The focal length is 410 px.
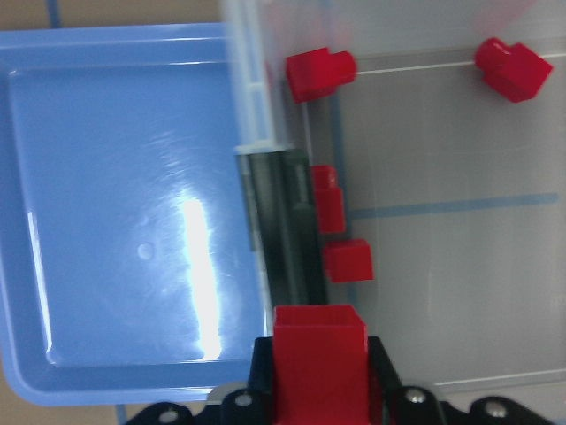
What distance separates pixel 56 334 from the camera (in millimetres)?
394

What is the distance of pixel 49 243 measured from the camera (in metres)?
0.380

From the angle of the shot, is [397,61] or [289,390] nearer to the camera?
[289,390]

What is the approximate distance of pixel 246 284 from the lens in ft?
1.277

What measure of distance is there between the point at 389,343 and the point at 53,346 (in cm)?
32.2

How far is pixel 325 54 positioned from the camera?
1.076ft

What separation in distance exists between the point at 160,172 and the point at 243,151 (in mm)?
190

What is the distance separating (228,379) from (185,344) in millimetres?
54

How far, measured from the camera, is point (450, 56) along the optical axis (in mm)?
361

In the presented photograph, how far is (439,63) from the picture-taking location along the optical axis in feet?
1.186

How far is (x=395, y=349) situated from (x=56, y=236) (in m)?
0.336

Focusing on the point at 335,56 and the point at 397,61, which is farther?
the point at 397,61

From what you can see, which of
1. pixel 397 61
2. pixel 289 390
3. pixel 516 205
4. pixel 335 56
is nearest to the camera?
pixel 289 390

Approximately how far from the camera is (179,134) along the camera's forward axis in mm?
367

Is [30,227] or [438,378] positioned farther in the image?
[438,378]

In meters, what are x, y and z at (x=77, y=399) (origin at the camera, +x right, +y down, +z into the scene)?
(-0.193, 0.171, 0.374)

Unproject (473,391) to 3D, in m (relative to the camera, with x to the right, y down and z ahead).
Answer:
(0.180, 0.177, 0.406)

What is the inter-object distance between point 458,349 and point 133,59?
399 millimetres

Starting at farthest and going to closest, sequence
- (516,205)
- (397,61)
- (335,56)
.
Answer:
(516,205) → (397,61) → (335,56)

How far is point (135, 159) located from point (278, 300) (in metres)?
0.226

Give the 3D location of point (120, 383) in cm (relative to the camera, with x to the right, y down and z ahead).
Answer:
(-15.6, 15.8, 38.0)

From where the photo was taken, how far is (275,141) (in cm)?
20.8

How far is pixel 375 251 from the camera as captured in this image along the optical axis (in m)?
0.384
